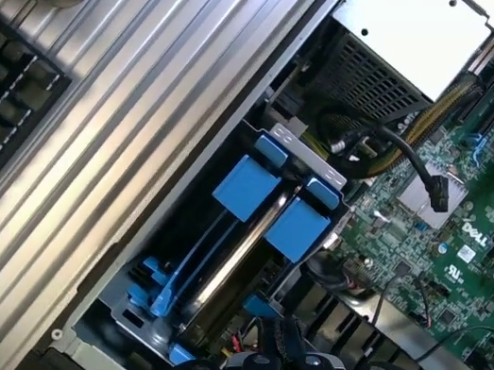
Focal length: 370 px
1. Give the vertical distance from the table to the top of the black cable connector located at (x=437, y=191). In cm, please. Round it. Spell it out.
ten centimetres
